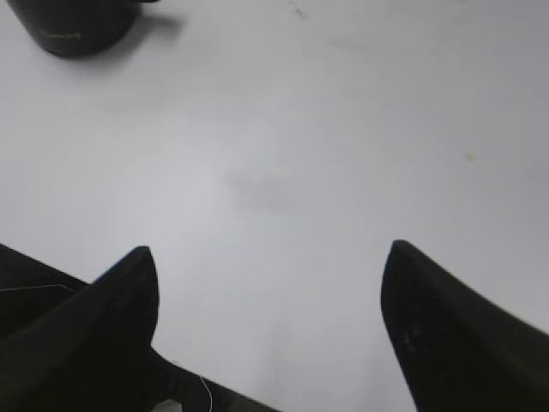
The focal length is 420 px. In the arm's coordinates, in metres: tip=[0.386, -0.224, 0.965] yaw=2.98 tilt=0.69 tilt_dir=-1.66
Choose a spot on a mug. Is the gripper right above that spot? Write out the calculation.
Mug: pixel (69, 27)
Going straight down, the gripper lands at: (283, 292)
Error right in the picture ≈ -0.145 m
Error up in the picture ≈ 0.180 m
Picture right, in the arm's axes = (cos(yaw), sin(yaw)) = (cos(2.98), sin(2.98)) = (-0.987, 0.161)
Picture up, in the arm's axes = (-sin(yaw), cos(yaw)) = (-0.161, -0.987)
Move = error right × picture right + error up × picture up = -0.145 × (-0.987, 0.161) + 0.180 × (-0.161, -0.987) = (0.114, -0.201) m
Target = tip + move = (0.386, -0.224) + (0.114, -0.201) = (0.500, -0.425) m
Distance to move = √(0.114² + (-0.201)²) = 0.231 m
Lined up (within 0.02 m)? 0.231 ≥ 0.02, so no
